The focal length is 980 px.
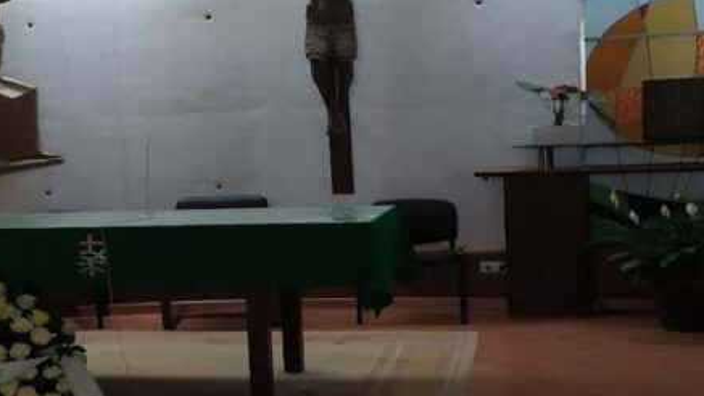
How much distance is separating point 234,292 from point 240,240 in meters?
0.28

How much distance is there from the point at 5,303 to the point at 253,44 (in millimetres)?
3228

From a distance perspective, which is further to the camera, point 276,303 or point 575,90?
point 575,90

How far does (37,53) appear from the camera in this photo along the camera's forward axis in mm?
6329

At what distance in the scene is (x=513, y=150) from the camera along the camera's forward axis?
616 centimetres

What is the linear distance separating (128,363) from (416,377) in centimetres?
132

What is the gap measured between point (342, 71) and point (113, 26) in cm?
158

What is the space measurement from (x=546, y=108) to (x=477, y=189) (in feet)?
2.05

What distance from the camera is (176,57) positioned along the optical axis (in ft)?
20.7

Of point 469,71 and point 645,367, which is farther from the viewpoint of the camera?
point 469,71

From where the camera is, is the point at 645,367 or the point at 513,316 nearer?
the point at 645,367

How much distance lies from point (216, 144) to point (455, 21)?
166cm

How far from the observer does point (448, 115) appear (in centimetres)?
619

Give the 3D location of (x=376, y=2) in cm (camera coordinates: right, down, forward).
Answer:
(13, -121, 621)

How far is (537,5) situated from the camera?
20.0ft

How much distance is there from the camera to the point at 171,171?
20.8ft

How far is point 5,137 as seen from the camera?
20.4 ft

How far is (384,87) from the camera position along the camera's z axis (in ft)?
20.5

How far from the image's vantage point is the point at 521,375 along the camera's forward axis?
13.7ft

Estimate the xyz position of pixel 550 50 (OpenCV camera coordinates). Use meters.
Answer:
(1.15, -0.87, 6.09)

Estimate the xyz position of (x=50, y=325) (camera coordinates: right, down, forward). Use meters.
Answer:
(-1.11, 0.47, 3.49)
